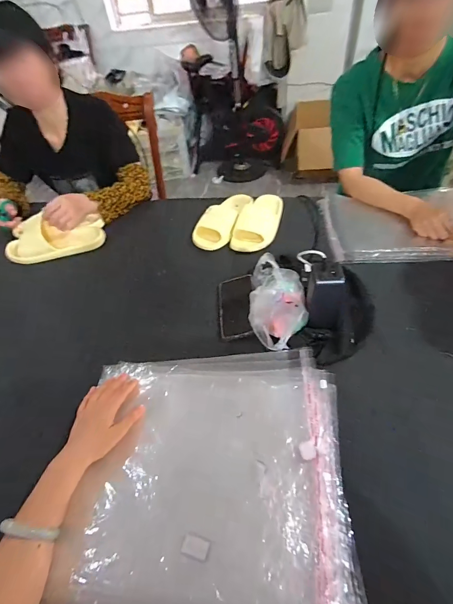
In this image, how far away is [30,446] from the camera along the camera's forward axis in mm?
766

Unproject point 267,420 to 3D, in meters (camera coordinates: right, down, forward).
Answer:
(0.062, 0.181, 0.463)

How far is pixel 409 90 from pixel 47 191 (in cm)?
117.1

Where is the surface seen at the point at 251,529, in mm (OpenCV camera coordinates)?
(31, 286, 376)

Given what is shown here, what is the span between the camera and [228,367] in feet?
1.762

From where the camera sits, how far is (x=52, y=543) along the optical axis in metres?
0.383

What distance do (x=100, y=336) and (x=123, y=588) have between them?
1.831 ft

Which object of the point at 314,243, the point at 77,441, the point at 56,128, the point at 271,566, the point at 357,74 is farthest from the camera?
the point at 56,128

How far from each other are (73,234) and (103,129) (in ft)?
1.659

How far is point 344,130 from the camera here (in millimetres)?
928

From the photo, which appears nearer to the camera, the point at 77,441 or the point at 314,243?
the point at 77,441

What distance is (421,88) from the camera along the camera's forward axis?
85.4cm

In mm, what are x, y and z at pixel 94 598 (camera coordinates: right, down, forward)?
(-157, 353, 349)

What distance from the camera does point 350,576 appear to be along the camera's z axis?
347 millimetres

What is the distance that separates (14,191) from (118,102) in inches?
24.97

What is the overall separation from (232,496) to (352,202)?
86.0 cm

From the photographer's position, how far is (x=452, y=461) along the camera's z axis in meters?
0.437

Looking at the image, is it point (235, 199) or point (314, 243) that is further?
point (235, 199)

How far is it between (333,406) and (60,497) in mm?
412

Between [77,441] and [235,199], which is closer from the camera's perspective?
[77,441]

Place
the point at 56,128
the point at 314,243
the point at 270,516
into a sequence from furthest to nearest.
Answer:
1. the point at 56,128
2. the point at 314,243
3. the point at 270,516

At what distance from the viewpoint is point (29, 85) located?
962mm

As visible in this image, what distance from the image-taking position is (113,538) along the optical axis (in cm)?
38.6
